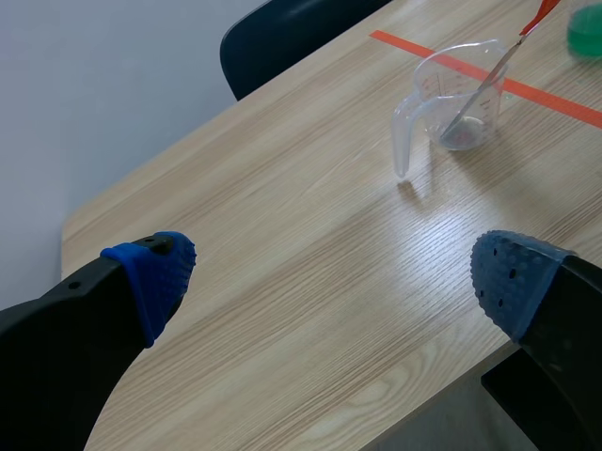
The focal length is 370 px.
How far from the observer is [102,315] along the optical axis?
0.264ft

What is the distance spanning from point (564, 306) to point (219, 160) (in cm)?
56.6

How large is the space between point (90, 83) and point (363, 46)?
54.2cm

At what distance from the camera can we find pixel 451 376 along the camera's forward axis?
285 millimetres

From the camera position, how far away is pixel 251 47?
0.73m

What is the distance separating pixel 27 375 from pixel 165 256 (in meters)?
0.04

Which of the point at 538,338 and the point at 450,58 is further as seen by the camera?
the point at 450,58

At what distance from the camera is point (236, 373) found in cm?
35.5

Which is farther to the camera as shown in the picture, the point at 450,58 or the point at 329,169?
the point at 329,169

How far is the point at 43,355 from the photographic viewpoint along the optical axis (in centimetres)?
6.7

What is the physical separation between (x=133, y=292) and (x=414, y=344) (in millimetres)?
270

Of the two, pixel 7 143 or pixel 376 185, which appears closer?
pixel 376 185

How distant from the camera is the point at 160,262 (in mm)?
99

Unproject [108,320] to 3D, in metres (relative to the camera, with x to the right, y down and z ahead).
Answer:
(-0.044, 0.020, 0.083)

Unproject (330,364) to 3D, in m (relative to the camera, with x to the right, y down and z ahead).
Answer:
(0.024, 0.117, 0.327)

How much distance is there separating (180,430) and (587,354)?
356mm

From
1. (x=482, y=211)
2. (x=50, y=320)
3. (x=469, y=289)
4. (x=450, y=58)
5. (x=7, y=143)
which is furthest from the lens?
(x=7, y=143)

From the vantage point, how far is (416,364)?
0.30 meters

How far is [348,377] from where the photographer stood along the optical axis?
315mm

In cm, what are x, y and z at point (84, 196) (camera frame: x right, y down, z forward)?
(-41.9, -6.9, 69.8)

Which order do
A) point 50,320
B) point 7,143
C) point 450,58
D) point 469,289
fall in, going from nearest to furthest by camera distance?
point 50,320 → point 469,289 → point 450,58 → point 7,143

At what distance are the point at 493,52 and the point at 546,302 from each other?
1.249ft

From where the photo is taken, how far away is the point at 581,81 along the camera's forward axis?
415 millimetres
